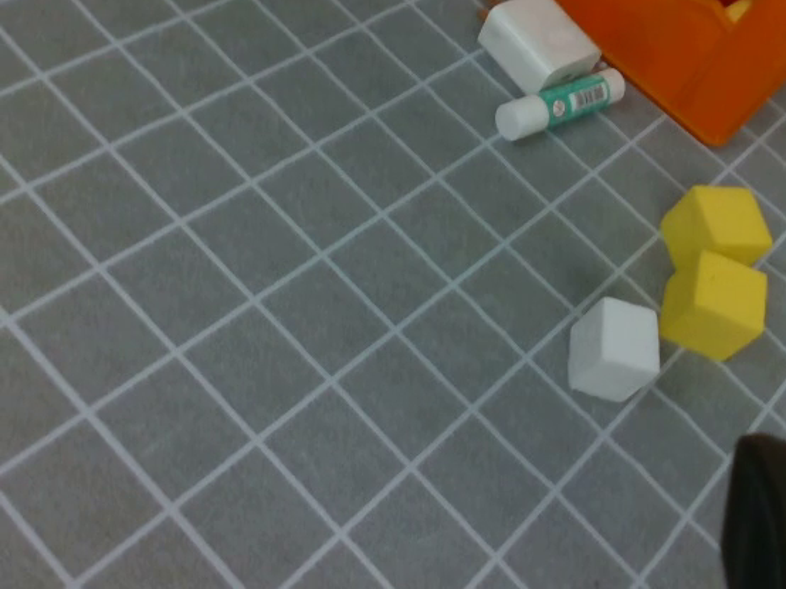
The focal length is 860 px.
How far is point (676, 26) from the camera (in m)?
0.477
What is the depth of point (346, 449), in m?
0.339
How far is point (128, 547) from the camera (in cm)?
29.7
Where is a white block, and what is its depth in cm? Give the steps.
Position in the image: (613, 361)
Endpoints: (571, 349), (659, 349)
Size in the image = 659 − 571 = 88 px
Actual size ≈ 3.9 cm
Depth = focal length × actual size ÷ size in the image = 860 × 3.9 ÷ 88 = 38.1 cm
